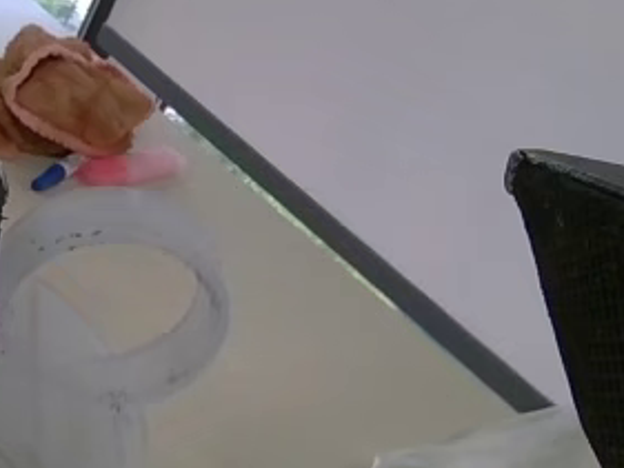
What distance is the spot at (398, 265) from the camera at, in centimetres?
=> 81 centimeters.
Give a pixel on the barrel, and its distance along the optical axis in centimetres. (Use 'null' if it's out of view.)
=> null
